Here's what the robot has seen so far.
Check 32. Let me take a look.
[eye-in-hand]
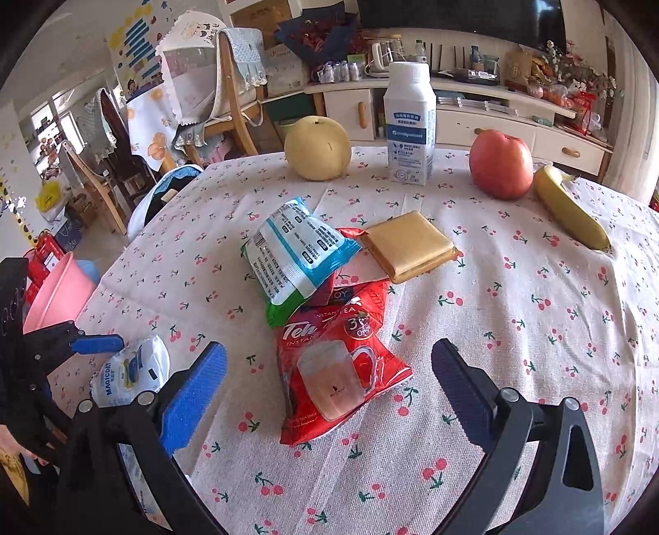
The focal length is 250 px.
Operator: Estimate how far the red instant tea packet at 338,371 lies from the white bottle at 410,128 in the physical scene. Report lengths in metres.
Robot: 0.224 meters
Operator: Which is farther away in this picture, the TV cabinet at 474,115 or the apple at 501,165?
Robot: The TV cabinet
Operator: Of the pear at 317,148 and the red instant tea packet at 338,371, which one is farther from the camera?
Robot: The pear
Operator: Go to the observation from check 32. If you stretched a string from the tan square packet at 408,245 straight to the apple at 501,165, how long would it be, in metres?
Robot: 0.139 meters
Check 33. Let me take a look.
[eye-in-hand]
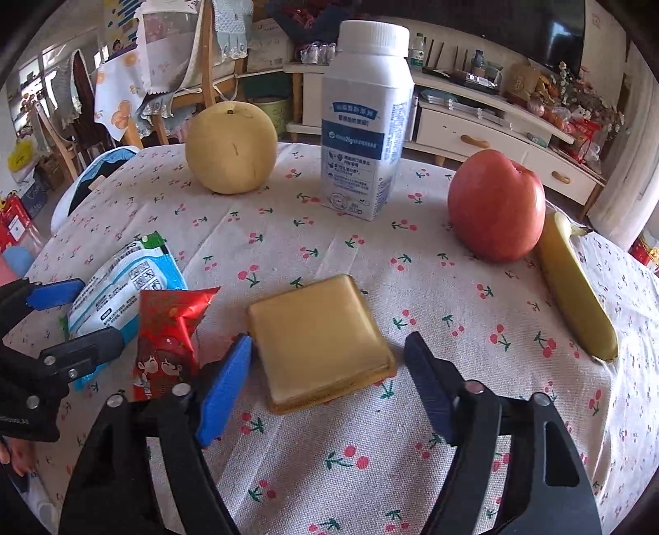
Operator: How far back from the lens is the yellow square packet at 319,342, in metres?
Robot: 0.114 meters
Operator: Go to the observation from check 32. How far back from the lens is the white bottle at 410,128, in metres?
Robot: 0.211 meters
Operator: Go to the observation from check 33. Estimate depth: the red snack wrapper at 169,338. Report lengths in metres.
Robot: 0.093 meters
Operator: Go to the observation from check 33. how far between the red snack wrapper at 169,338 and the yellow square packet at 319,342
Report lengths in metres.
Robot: 0.069 meters
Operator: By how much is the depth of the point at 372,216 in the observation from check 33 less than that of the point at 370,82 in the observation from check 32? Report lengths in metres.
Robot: 0.771 meters
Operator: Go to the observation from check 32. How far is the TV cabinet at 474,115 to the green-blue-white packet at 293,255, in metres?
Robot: 1.262 meters
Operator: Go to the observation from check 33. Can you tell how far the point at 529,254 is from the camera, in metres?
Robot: 0.162 meters
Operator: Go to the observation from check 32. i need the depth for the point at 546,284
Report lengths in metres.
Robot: 0.147 meters
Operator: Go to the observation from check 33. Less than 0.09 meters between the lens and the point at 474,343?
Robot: No
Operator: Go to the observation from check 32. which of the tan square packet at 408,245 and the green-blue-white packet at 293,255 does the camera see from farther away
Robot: The tan square packet
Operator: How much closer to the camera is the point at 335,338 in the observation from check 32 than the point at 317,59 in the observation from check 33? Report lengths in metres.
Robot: 0.705 meters
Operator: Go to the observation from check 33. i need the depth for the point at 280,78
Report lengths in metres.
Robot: 0.981 meters
